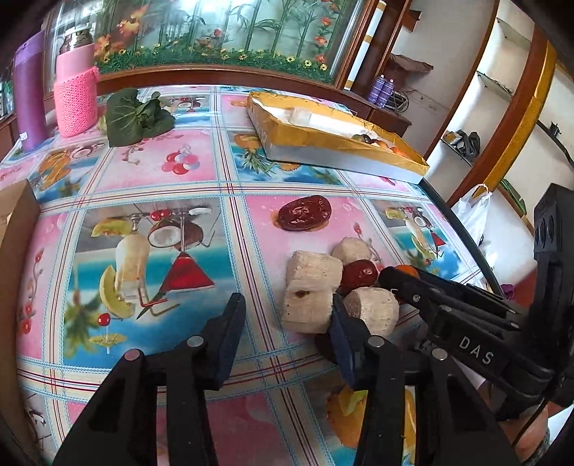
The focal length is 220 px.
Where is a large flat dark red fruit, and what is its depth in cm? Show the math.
Location: (304, 212)
Edge pixels: (276, 221), (331, 207)
Size in pixels = √((331 - 276)² + (221 - 207)²) = 57 px
True size ≈ 4.6 cm
Distance = focal length × true size / size in pixels = 220 × 4.6 / 57 = 17.8 cm
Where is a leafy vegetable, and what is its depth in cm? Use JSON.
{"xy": [138, 120], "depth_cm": 20.2}
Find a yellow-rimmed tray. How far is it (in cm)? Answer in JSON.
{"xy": [333, 138], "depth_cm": 22.5}
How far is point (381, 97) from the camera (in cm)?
109.5
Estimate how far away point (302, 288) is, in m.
0.125
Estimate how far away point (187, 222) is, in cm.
15.4
